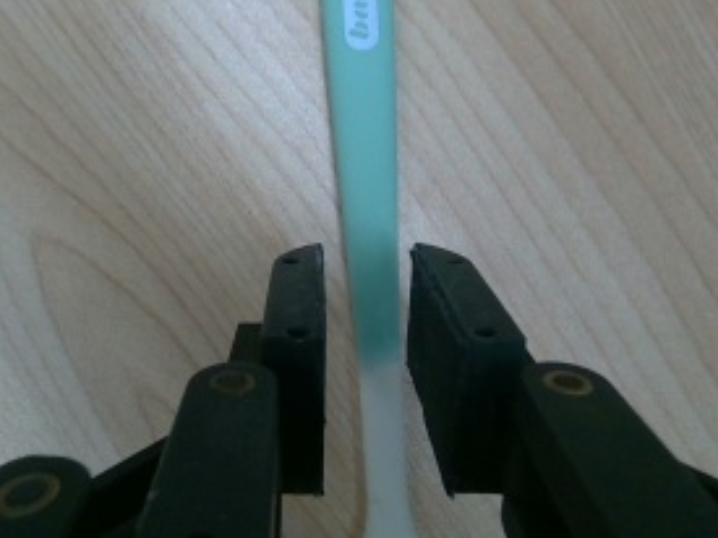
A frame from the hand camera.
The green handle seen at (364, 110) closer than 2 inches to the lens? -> no
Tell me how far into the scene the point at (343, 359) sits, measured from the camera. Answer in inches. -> It's about 5.0 inches away.
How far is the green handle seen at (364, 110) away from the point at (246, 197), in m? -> Around 0.031 metres.
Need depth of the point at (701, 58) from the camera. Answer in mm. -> Close to 134 millimetres.
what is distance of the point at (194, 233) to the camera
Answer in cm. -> 12.0 centimetres or so.
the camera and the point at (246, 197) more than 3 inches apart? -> yes
